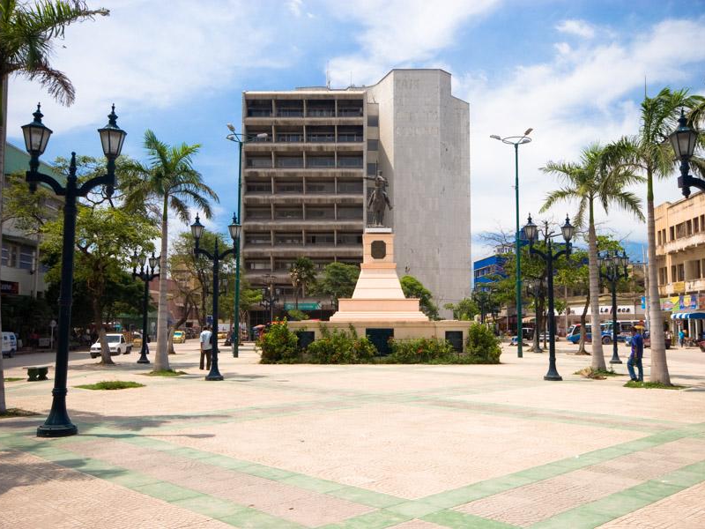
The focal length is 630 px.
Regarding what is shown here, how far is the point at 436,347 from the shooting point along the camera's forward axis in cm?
2700

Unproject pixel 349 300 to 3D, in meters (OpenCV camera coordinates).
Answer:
(-0.14, 1.70, 30.06)

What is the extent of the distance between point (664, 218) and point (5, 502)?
216 ft

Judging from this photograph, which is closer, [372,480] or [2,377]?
[372,480]

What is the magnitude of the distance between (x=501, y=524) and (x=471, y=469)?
1965mm

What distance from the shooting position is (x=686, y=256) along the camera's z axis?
5815 cm

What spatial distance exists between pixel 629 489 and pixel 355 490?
2.79 m

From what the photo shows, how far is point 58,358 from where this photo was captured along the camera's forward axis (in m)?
10.1

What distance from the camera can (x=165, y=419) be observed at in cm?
1154

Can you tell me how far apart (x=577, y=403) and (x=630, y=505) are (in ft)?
26.0

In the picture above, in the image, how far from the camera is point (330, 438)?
930cm

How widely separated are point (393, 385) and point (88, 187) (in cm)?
964

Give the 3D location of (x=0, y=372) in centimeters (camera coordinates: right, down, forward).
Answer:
(-669, 205, 1222)

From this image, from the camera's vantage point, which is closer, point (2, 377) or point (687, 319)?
point (2, 377)

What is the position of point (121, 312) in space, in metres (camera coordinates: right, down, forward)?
(-20.32, 4.23, 56.25)

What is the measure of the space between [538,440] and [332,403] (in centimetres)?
543

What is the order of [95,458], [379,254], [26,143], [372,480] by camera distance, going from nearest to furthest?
1. [372,480]
2. [95,458]
3. [26,143]
4. [379,254]

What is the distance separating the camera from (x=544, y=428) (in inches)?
399

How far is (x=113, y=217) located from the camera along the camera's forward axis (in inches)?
1110

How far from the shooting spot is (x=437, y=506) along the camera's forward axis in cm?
584

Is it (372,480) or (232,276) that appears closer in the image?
(372,480)

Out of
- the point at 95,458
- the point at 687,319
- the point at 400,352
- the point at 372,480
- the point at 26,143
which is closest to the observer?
the point at 372,480

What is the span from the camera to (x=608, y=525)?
208 inches
